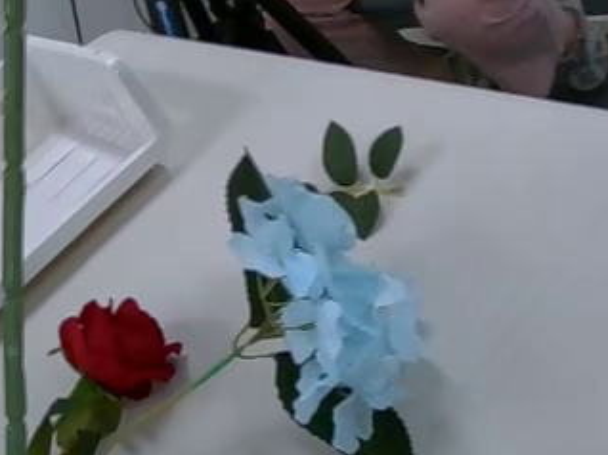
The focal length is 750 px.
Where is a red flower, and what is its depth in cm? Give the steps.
Location: (130, 352)
Edges: (81, 312), (154, 382)
Apparent size = √((154 - 81)² + (382 - 312)²) = 101 px
Physical size ≈ 7.2 cm
Distance from the camera = focal length · physical size / apparent size = 750 · 7.2 / 101 = 53.5 cm
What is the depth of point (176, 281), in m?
0.637
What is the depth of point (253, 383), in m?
0.520
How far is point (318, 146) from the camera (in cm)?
68.0
